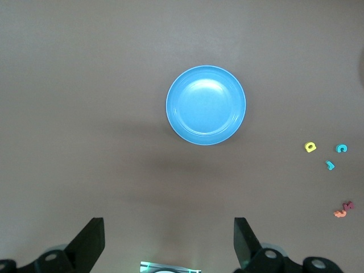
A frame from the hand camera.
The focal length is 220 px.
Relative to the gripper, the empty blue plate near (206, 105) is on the right.
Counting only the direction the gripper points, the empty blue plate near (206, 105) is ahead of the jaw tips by 41.0 cm.
